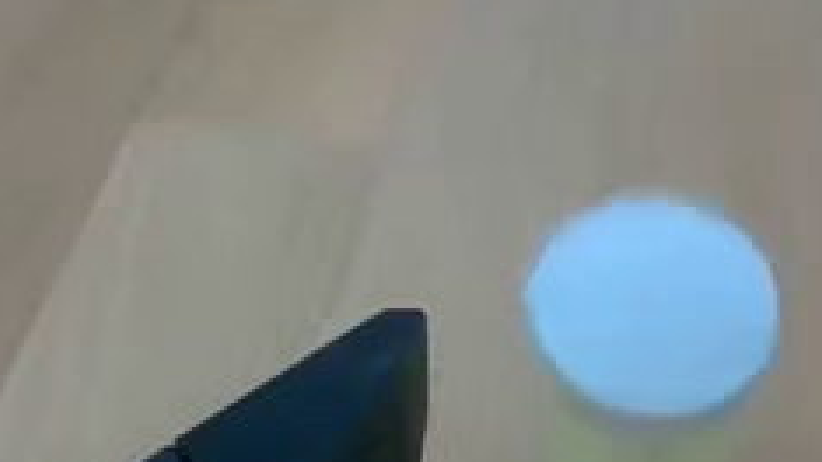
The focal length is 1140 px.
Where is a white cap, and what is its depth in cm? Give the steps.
Pixel: (652, 309)
Endpoints: (567, 219), (740, 392)
Apparent size = sqrt((740 - 567)^2 + (392 - 219)^2) = 245 px
Actual size ≈ 2.7 cm
Depth = focal length * actual size / apparent size = 1140 * 2.7 / 245 = 12.6 cm
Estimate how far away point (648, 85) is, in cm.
21.7
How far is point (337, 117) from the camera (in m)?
0.21
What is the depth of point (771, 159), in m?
0.21
